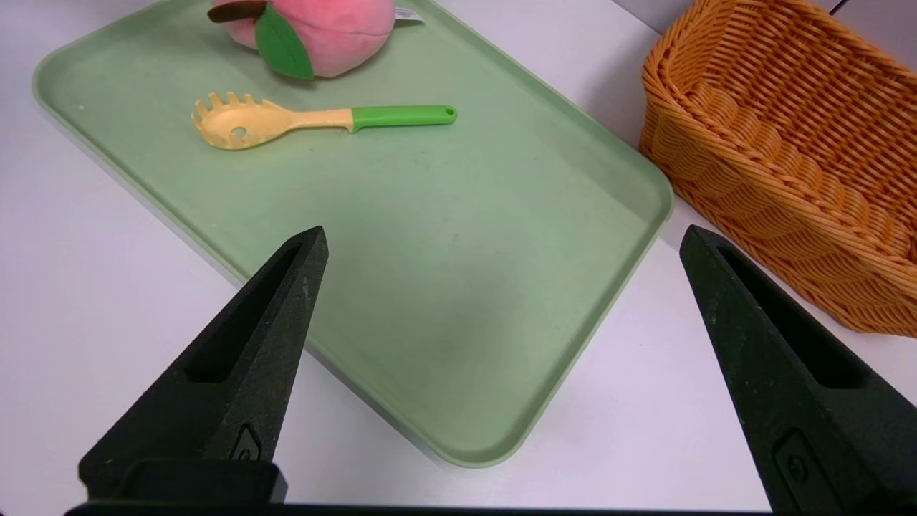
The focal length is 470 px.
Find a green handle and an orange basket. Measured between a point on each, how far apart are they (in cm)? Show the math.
Green handle: pixel (387, 115), depth ≈ 32.6 cm
Orange basket: pixel (778, 138), depth ≈ 40.7 cm
Difference across the image ≈ 33.2 cm
Depth difference = 40.7 − 32.6 = 8.1 cm
Total distance = √(difference across the image² + depth difference²) = √(33.2² + 8.1²) = 34.2 cm
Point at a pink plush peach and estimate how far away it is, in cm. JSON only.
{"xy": [342, 27], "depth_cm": 29.5}
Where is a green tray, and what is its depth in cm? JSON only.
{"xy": [491, 216], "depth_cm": 32.5}
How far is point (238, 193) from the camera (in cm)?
29.4
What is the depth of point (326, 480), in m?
0.241
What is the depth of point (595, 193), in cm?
35.1
